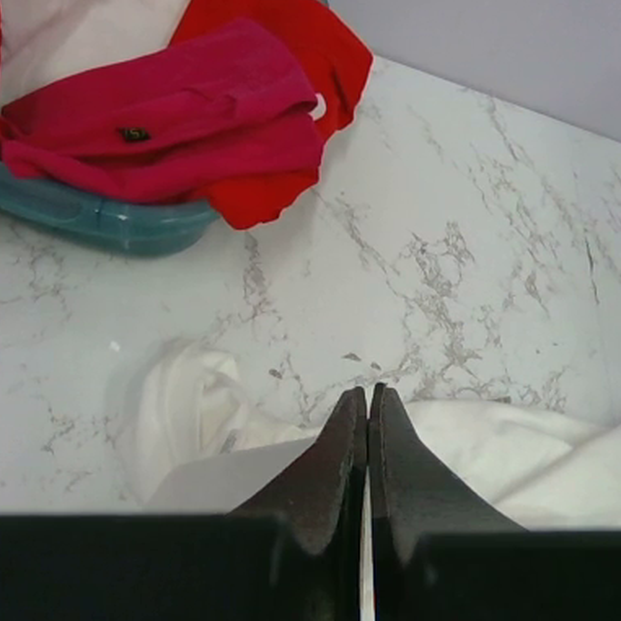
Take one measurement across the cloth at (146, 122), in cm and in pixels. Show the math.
Physical size: about 19.7 cm
Edges: (2, 155), (311, 85)
Apparent size = sqrt((311 - 2)^2 + (155 - 85)^2) = 317 px
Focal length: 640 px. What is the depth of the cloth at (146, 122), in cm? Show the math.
Distance = focal length * physical size / apparent size = 640 * 19.7 / 317 = 39.8 cm
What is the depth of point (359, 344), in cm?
50.3
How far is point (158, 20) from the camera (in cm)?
56.6
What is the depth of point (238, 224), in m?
0.416
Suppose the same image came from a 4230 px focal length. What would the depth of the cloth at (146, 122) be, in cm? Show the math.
Distance = focal length * physical size / apparent size = 4230 * 19.7 / 317 = 262.9 cm
